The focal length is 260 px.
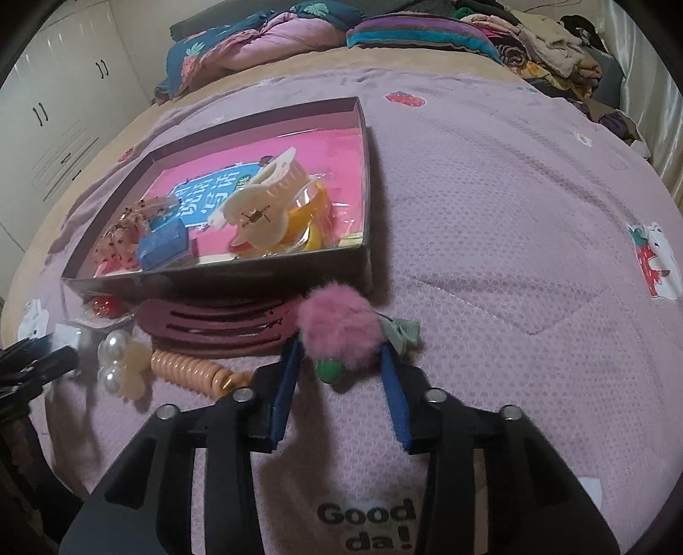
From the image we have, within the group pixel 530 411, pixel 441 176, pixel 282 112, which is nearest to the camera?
pixel 530 411

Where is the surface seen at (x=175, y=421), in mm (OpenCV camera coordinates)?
(-51, 44, 61)

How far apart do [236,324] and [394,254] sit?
9.7cm

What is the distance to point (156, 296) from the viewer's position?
0.141m

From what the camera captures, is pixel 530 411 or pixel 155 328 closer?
pixel 530 411

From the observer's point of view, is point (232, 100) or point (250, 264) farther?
point (232, 100)

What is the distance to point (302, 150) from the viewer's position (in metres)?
0.241

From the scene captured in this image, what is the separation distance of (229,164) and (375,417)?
0.277 m

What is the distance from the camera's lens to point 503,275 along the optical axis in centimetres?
12.8

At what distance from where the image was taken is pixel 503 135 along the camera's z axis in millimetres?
210

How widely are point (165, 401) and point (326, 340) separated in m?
0.113

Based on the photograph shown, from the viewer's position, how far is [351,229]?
0.536 feet

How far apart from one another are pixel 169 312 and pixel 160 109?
1.394 m

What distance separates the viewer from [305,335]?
11.0cm

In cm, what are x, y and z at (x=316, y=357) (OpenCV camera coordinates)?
(-1.0, 3.3, 10.8)

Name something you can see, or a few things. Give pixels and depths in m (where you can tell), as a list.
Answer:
- coil hair tie (188,369)
- pink pompom clip (340,331): 0.106 m

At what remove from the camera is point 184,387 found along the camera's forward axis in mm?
125

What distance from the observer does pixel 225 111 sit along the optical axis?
1.228 feet
